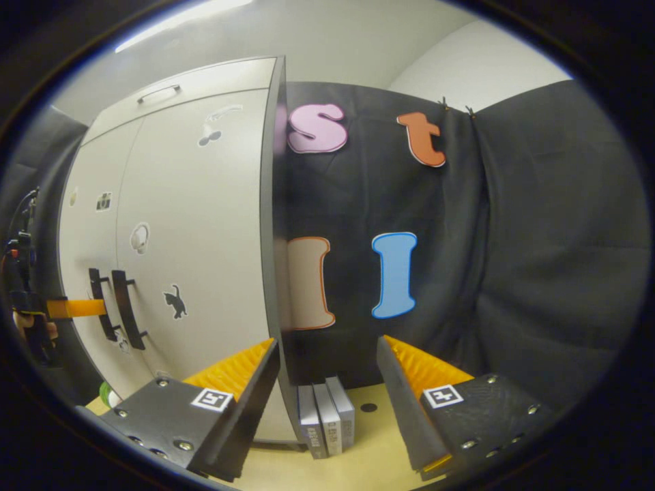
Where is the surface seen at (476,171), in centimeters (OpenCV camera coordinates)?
(55.3, -31.5, 63.3)

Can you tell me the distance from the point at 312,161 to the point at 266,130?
31.8 cm

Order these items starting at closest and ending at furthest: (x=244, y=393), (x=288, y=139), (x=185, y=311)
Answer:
(x=244, y=393) → (x=185, y=311) → (x=288, y=139)

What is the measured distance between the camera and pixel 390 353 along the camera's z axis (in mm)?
117

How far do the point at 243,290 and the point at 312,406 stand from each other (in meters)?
0.288

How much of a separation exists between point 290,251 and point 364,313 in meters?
0.304

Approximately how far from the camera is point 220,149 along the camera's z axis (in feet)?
0.825

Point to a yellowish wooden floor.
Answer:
[367, 443]

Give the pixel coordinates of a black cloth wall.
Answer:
[524, 224]

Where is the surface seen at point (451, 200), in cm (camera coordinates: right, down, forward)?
(40.9, -17.2, 62.7)

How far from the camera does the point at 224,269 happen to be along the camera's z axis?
0.249 metres

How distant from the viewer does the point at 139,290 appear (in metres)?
0.228

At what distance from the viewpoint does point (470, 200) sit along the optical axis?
0.619 m

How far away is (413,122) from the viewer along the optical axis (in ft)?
2.060

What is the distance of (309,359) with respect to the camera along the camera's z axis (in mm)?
607

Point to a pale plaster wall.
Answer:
(475, 65)

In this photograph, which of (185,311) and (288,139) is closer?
(185,311)

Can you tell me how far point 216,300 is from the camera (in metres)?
0.247

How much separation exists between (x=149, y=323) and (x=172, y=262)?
123mm

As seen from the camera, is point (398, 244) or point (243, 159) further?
point (398, 244)
